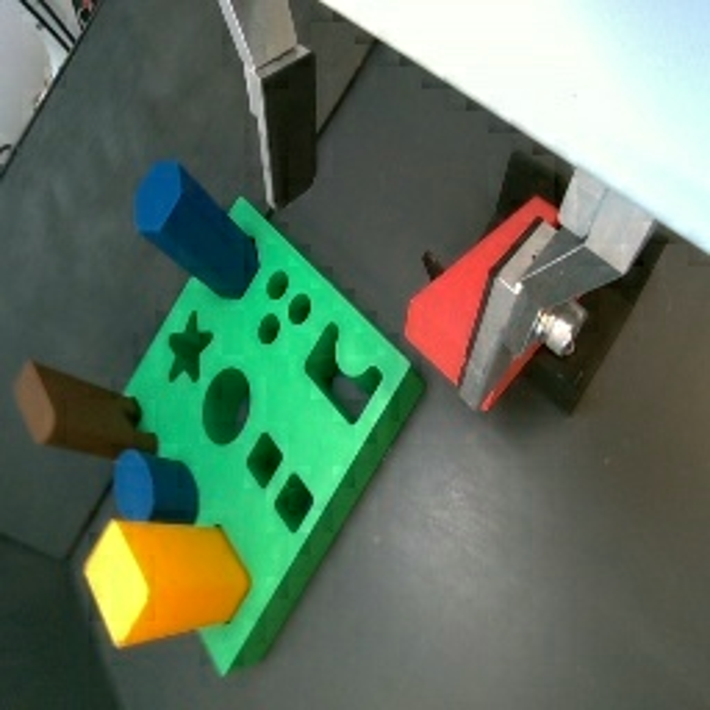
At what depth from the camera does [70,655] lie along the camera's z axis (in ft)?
1.38

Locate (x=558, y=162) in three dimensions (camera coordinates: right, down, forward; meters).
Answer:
(0.181, -0.125, 0.367)

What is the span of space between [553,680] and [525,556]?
0.200 feet

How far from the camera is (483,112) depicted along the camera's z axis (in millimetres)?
406

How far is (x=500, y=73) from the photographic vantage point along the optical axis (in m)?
0.07

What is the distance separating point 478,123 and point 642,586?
0.31 m

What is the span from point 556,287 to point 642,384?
0.864 feet

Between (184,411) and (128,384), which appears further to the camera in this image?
(128,384)

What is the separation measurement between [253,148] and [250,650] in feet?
1.18

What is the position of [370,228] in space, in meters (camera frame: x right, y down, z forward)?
(0.023, -0.095, 0.426)

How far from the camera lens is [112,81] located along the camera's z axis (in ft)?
1.36

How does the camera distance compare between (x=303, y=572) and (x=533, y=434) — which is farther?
(x=303, y=572)

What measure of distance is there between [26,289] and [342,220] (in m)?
0.32

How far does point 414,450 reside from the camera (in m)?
0.36

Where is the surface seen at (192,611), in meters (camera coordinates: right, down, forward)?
(-0.103, 0.128, 0.290)

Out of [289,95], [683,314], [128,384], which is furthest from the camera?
[128,384]

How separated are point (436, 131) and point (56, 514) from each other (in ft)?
1.65

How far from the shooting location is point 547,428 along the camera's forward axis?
32.5 cm

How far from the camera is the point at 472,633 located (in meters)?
0.31

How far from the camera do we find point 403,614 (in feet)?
1.10

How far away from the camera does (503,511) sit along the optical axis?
324 mm

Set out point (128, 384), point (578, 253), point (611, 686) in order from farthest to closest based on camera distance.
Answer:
point (128, 384) → point (611, 686) → point (578, 253)

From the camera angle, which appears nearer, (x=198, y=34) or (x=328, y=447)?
(x=328, y=447)
